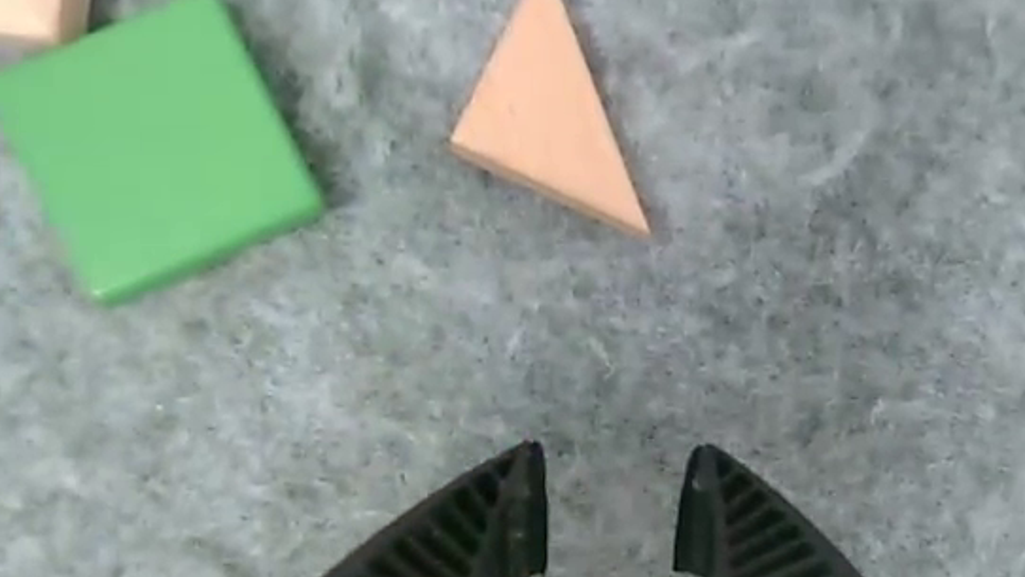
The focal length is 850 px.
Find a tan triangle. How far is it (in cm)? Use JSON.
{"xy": [547, 110], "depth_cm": 13.7}
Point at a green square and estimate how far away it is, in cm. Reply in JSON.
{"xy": [150, 140], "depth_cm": 12.3}
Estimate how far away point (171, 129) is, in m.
0.124
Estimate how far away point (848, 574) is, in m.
0.100
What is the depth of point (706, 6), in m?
0.150
